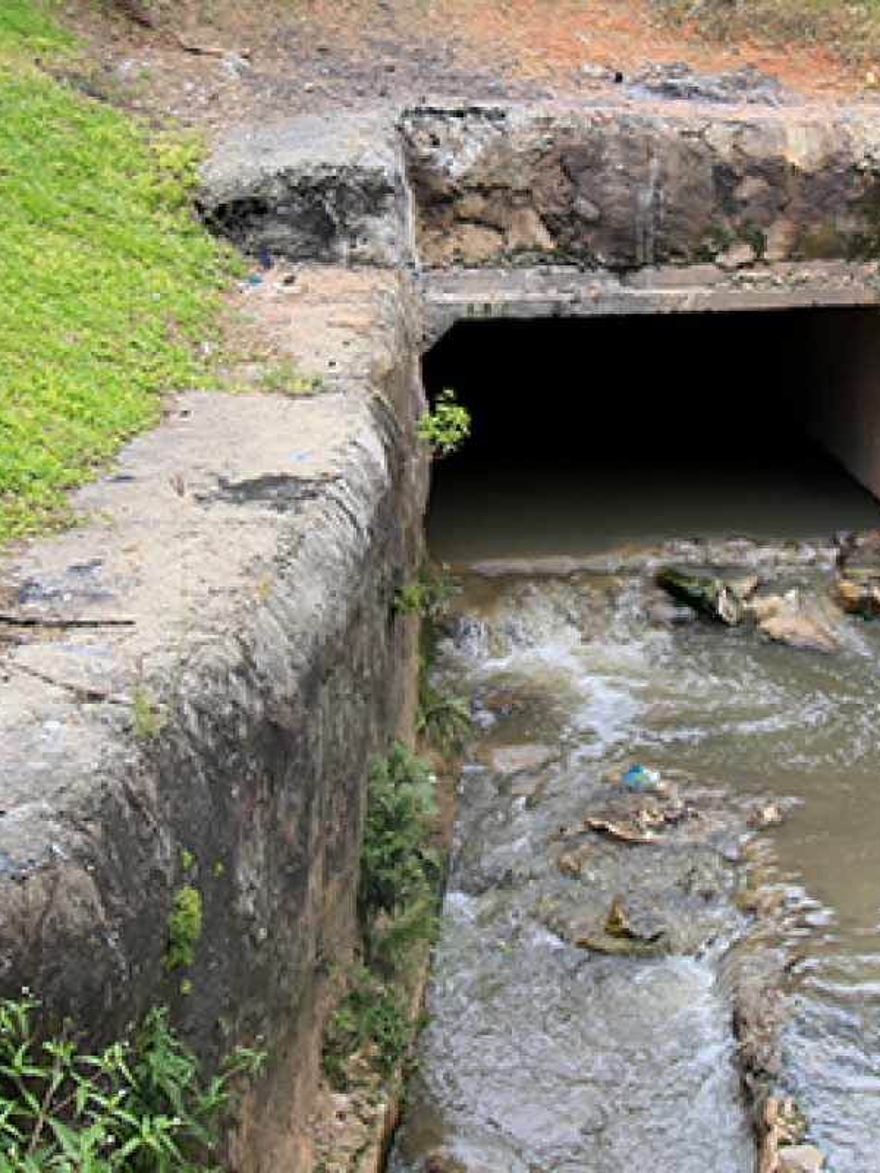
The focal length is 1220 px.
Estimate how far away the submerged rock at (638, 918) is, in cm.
585.2
